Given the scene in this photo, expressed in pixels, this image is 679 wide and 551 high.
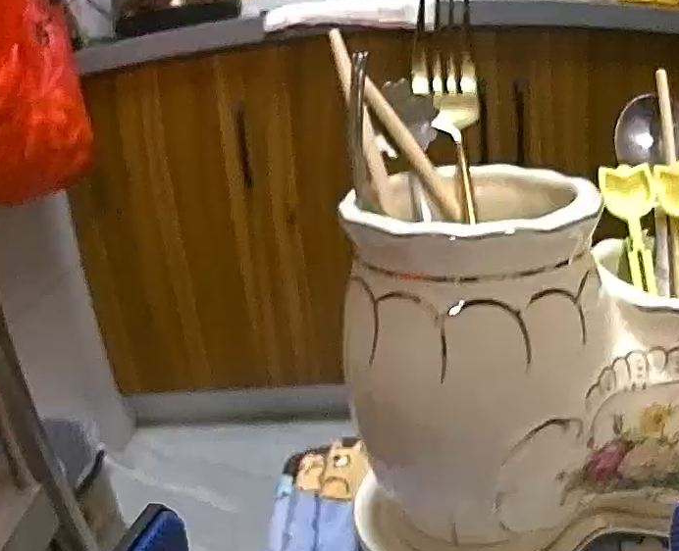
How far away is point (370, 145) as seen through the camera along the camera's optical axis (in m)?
0.209

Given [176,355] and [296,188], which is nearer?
[296,188]

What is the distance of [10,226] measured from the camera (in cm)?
88.7

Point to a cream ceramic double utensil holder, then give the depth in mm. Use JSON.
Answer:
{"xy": [530, 377], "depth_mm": 164}

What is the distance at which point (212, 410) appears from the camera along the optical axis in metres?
1.233

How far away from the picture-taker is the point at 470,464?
17.4 centimetres

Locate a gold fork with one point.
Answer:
(445, 82)

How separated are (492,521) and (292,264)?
0.918 m

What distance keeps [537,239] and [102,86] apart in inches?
40.15

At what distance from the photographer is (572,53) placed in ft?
2.984

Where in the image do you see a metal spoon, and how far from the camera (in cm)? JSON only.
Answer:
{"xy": [646, 126], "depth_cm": 24.6}

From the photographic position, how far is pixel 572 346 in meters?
0.167

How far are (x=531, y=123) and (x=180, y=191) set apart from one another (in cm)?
61.7

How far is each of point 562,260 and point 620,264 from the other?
3.50 inches

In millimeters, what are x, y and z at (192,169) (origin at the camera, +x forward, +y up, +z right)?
(1037, 189, -260)

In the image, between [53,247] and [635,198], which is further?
[53,247]

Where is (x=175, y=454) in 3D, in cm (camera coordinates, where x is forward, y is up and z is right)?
(117.2, -35.5, -34.5)

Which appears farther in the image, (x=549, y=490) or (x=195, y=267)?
(x=195, y=267)

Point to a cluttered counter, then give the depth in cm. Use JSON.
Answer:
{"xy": [626, 15], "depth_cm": 85.5}

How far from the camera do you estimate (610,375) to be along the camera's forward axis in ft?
0.585

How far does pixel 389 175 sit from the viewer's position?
8.64 inches
